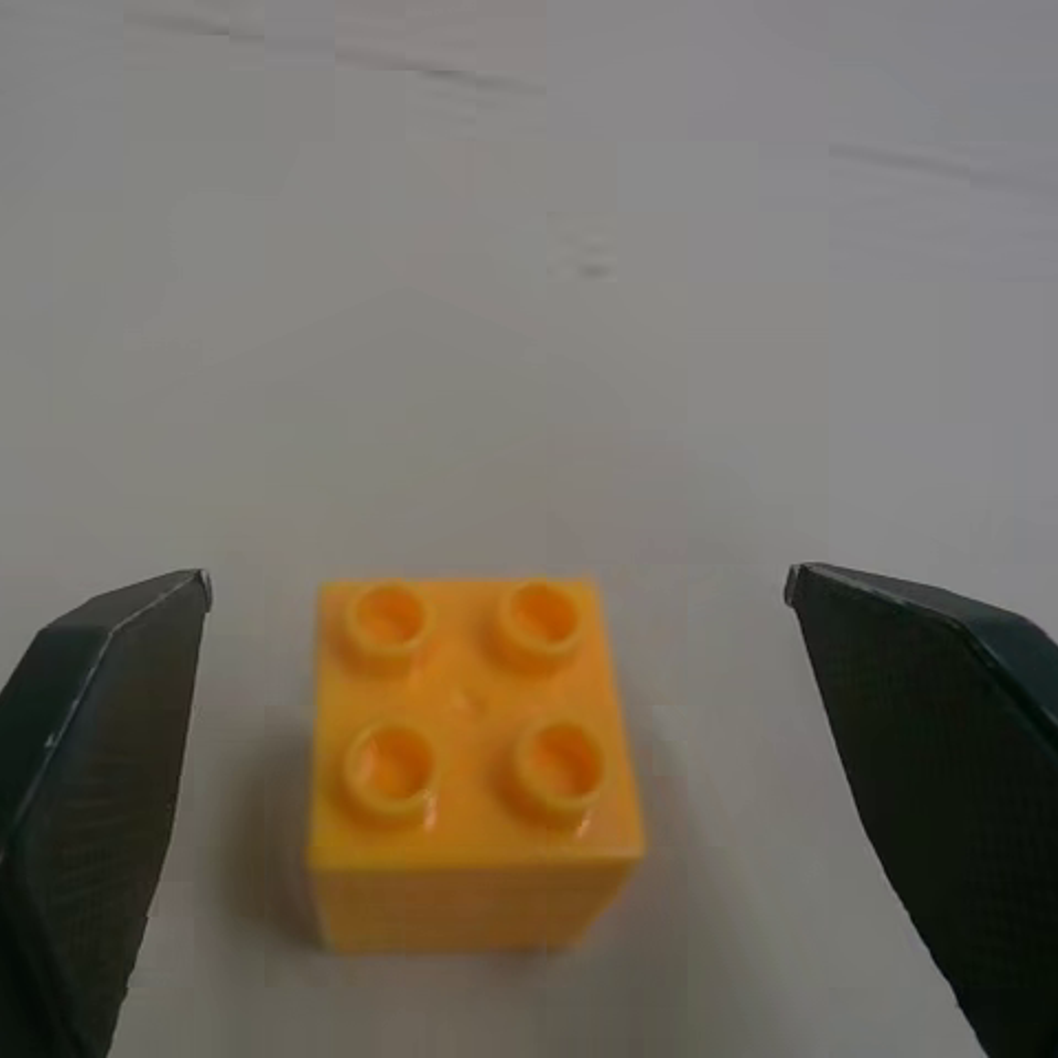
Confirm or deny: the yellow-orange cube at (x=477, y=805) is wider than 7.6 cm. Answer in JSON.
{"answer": false}
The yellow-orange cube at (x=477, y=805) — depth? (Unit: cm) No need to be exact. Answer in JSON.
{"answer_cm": 8}
